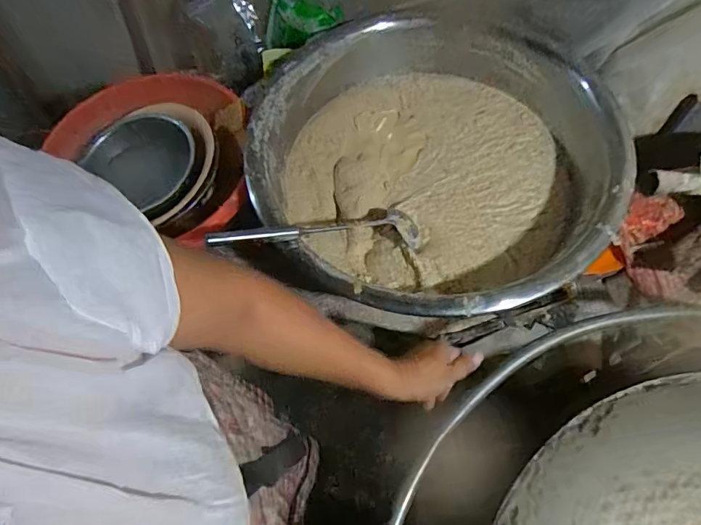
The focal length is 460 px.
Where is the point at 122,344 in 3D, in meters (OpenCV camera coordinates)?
(-0.118, 0.042, 0.237)

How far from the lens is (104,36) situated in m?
1.08

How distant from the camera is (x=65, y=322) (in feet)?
0.69

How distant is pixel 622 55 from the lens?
0.77m

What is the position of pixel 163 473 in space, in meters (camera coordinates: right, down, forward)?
(-0.103, 0.116, 0.254)

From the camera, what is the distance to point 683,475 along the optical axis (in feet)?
1.59

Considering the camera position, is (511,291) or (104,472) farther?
(511,291)

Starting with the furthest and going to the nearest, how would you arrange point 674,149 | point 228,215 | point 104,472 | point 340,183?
point 674,149 → point 340,183 → point 228,215 → point 104,472

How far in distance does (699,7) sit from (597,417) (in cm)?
63.7

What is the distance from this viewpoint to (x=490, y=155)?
83.7 cm

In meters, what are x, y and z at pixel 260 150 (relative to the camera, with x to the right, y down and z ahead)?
(-0.150, -0.188, 0.770)

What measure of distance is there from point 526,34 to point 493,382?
0.65 metres

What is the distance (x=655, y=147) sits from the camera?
3.163ft

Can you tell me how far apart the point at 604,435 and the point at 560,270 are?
0.727 feet

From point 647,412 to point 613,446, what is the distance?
6.0cm

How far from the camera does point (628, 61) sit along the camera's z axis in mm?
764

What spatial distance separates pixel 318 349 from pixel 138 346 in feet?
0.76

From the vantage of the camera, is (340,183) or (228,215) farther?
(340,183)

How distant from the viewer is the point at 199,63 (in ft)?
3.45

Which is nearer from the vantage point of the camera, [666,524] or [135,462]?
[135,462]

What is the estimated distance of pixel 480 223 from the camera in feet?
2.56

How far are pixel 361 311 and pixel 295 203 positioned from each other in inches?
8.91

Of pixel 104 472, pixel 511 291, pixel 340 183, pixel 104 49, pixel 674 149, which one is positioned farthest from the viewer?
pixel 104 49
